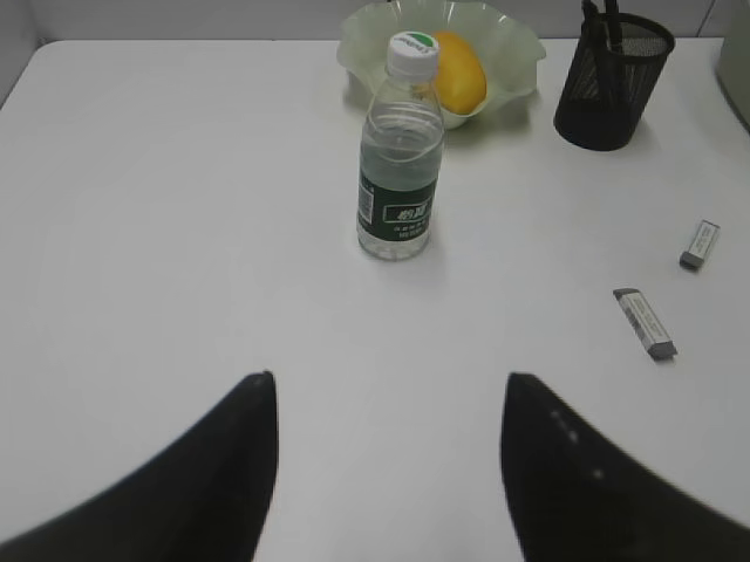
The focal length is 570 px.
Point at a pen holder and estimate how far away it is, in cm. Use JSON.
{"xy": [607, 88], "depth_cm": 52.1}
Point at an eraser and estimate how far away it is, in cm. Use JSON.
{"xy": [652, 334], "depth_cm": 41.5}
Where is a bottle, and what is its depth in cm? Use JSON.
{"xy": [402, 131], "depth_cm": 37.8}
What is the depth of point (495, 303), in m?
0.437
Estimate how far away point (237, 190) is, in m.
0.504
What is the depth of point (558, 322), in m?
0.428
